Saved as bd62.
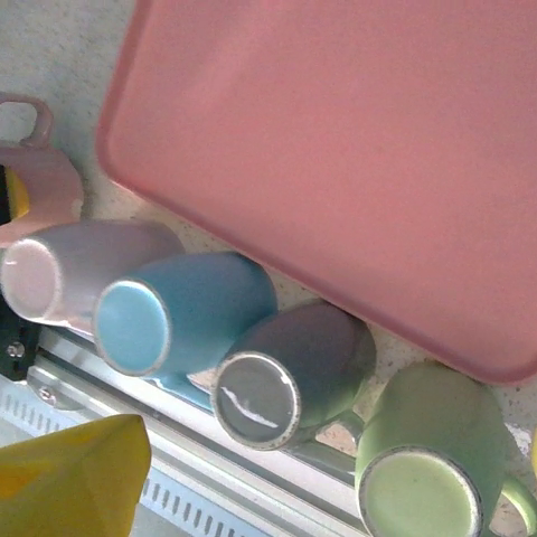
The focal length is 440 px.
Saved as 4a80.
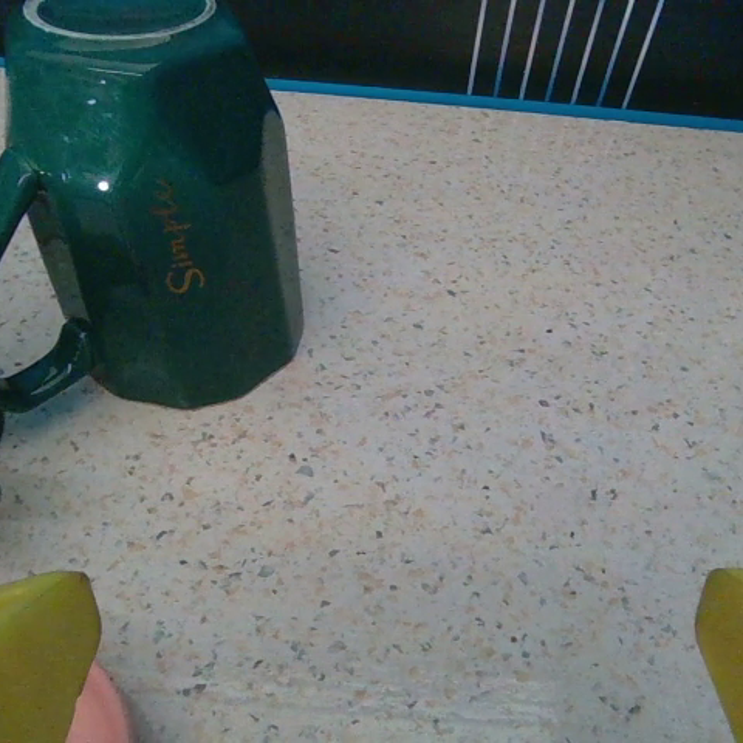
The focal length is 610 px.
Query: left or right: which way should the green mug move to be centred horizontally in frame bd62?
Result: Left
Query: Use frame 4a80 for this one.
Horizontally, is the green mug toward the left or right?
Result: Left
